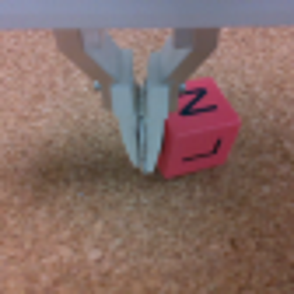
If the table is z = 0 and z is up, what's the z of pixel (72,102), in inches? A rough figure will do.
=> Its height is 0 in.
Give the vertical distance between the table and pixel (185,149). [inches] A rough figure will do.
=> Its height is 1 in.
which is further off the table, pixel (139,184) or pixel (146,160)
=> Pixel (146,160) is higher.
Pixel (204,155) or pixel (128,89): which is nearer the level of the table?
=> Pixel (204,155) is lower.
